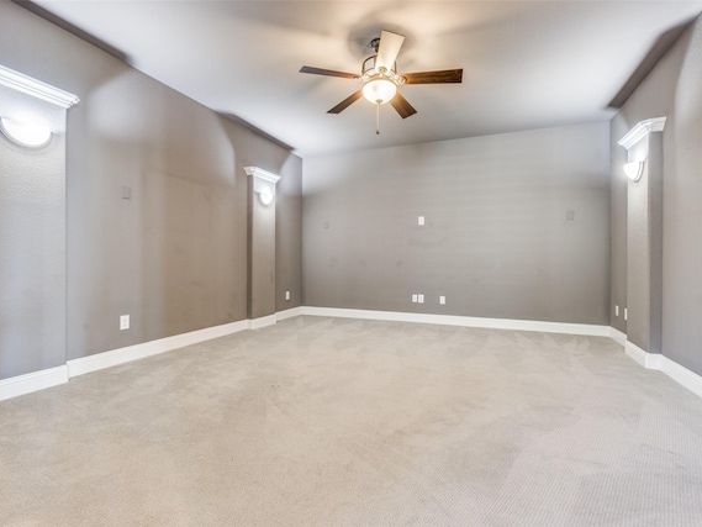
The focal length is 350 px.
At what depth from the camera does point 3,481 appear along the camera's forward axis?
4.73 feet

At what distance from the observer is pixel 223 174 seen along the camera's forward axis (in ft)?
14.2

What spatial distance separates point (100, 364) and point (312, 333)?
2237 mm

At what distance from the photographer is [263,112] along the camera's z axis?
4198 millimetres

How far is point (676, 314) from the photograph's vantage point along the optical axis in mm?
2807

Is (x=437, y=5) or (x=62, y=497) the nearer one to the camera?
(x=62, y=497)

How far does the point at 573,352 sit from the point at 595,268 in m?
1.51

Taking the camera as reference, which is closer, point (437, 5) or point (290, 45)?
point (437, 5)

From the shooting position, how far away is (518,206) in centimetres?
484

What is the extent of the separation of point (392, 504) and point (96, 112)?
11.7 ft

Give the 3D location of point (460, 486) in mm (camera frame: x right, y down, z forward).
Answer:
(458, 934, 1453)

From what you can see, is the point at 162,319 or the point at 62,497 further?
the point at 162,319

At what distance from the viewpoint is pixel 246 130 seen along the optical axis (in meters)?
4.69

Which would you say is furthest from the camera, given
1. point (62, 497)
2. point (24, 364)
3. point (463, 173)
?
point (463, 173)

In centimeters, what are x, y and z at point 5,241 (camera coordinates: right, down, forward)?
(-232, -15, 230)

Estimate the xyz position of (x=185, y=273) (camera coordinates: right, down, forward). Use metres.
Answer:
(-1.82, 0.11, 3.79)

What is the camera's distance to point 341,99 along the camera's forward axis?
12.5 ft

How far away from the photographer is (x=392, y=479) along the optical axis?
4.91ft

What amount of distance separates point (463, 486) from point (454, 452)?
0.87ft

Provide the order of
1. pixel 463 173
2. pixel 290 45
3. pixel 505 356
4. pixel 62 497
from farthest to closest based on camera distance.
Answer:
pixel 463 173 → pixel 505 356 → pixel 290 45 → pixel 62 497

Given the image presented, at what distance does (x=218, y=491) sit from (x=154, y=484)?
29 cm

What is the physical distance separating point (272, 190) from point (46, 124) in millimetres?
2781

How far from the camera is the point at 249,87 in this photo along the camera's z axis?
357 centimetres
